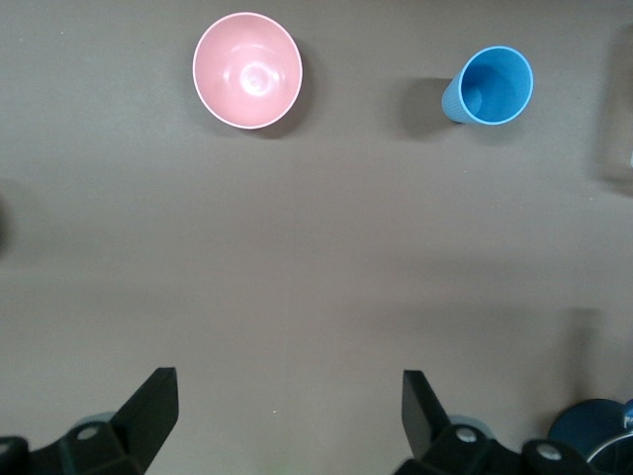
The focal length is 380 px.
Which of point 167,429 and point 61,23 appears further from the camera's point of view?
point 61,23

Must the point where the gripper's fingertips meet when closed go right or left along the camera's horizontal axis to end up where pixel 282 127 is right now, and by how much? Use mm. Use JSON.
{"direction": "left", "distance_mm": 40}

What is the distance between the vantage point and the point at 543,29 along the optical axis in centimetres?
50.3

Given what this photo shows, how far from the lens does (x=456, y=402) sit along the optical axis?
1.989 ft

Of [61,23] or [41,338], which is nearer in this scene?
[61,23]

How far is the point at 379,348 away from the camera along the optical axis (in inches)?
23.26

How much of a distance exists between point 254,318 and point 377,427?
27.0 centimetres

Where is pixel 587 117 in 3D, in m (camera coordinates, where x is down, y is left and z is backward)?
(-0.168, -0.372, -0.524)

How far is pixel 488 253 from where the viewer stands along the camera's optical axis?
1.840 feet

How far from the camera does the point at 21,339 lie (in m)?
0.595

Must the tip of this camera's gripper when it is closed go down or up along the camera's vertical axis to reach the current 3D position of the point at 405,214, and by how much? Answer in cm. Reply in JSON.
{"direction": "up", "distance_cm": 9.6}

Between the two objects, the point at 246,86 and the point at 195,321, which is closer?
the point at 246,86

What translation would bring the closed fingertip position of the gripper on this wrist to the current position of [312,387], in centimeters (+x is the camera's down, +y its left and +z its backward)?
(17.5, 0.0, -44.1)

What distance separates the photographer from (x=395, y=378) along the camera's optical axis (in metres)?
0.600

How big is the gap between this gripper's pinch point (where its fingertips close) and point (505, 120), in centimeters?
40.6

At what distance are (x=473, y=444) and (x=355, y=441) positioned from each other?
593mm

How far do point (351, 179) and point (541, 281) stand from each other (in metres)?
0.323

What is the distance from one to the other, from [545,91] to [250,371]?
590 millimetres

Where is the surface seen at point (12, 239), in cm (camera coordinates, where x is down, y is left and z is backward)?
(0.1, 45.7, -56.5)

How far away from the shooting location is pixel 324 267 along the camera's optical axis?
0.568 metres

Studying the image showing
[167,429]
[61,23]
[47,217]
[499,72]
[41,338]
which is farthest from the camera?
[41,338]

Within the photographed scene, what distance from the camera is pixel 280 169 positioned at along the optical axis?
1.777ft

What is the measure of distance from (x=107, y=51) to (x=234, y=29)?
7.41 inches

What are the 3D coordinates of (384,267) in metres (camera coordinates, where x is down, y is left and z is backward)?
(0.042, -0.096, -0.567)

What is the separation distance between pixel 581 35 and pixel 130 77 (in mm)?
610

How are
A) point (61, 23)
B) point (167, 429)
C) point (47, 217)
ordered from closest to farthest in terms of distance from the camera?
point (167, 429) < point (61, 23) < point (47, 217)

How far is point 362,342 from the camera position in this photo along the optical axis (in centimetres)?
58.9
